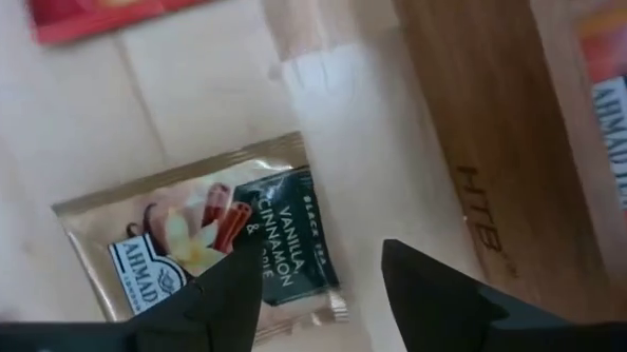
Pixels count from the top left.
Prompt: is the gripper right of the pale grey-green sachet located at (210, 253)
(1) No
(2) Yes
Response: (2)

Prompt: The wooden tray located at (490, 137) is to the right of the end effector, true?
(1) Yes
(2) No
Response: (1)

